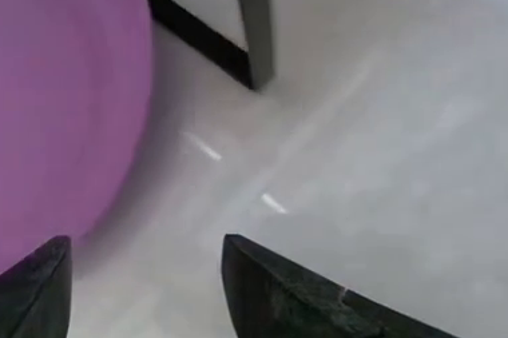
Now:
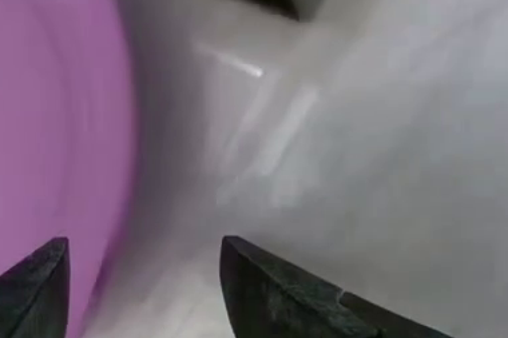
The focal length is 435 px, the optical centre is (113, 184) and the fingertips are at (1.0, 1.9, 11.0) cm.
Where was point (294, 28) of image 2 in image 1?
[249, 95]
